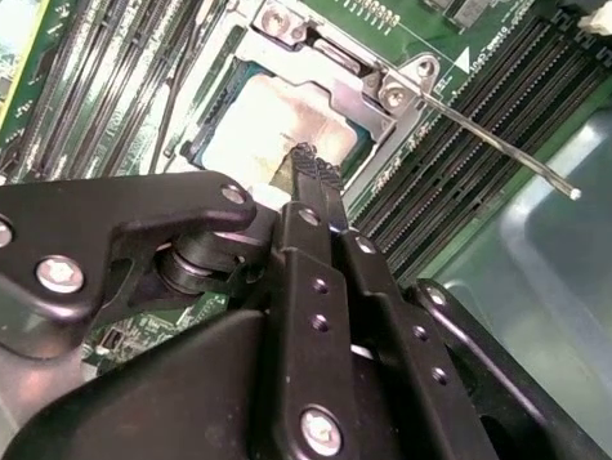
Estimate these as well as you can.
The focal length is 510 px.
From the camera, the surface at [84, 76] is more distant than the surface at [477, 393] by 5.3 cm.
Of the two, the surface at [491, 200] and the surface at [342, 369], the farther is the surface at [491, 200].
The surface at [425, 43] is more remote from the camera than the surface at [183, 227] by 7.0 cm.
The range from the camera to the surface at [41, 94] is 15.9 cm.
